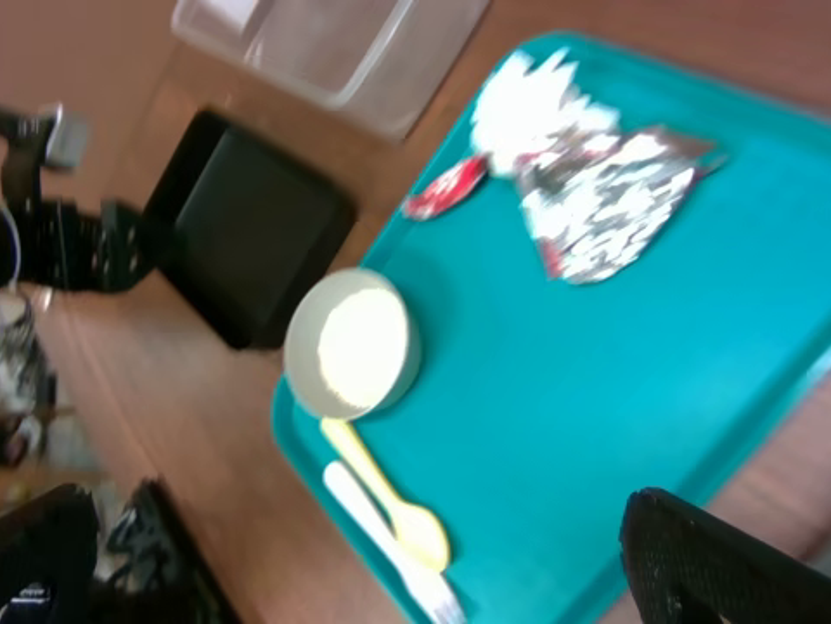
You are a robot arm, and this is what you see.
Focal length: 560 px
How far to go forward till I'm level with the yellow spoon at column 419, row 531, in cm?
23.9cm
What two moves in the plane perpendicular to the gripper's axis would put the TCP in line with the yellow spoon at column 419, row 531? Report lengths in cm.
Right by 4.4cm and down by 25.1cm
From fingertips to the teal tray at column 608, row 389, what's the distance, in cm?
32.1cm
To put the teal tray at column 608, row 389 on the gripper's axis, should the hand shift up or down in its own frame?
Down
